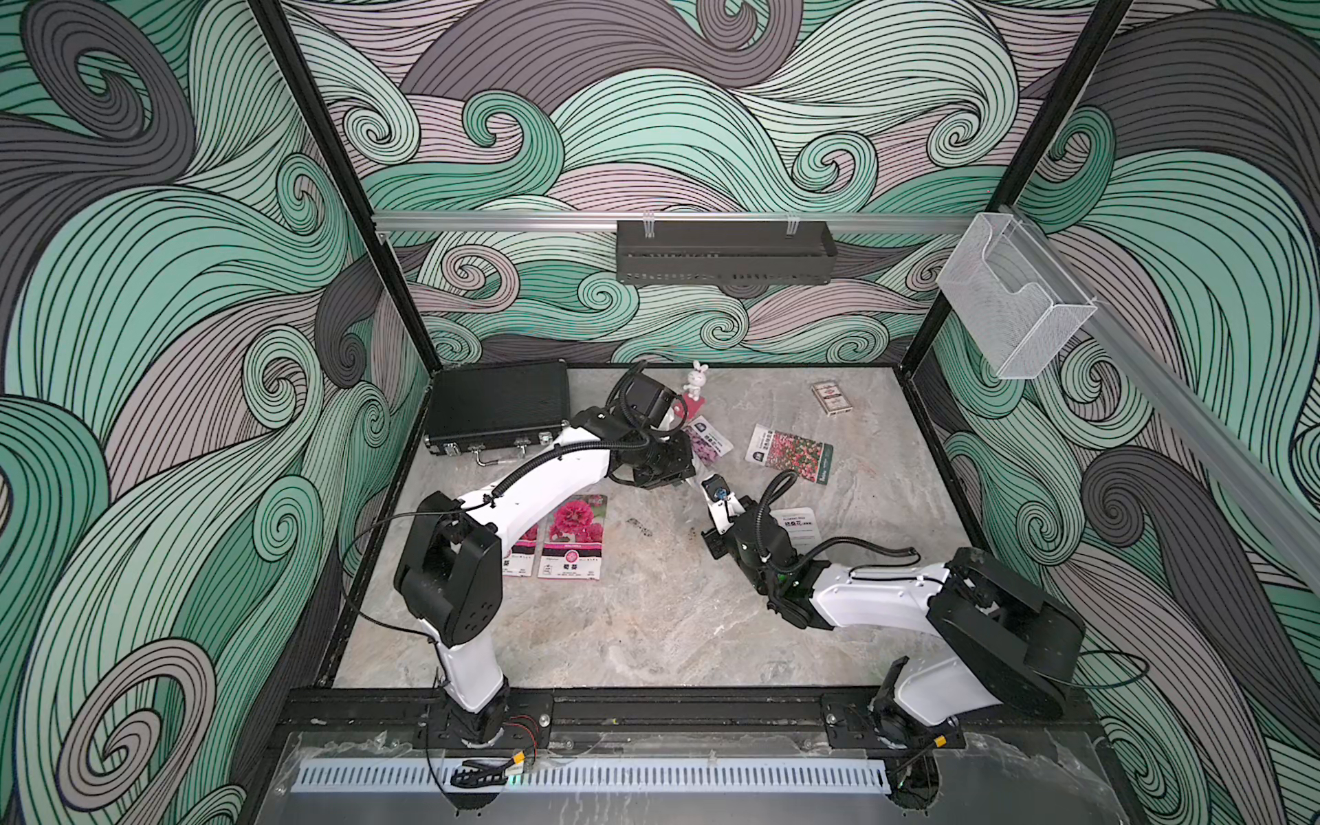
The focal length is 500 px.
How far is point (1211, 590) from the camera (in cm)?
61.2
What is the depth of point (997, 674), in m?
0.449
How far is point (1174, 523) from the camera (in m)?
0.654
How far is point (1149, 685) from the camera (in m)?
0.686
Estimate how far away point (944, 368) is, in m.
1.145
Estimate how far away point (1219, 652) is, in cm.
60.3
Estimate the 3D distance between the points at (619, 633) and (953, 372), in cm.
89.5
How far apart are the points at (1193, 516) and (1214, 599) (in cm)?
9.8
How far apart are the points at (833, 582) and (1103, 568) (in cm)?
47.7
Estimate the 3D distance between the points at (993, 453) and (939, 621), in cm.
68.4
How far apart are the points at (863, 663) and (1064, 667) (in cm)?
42.0
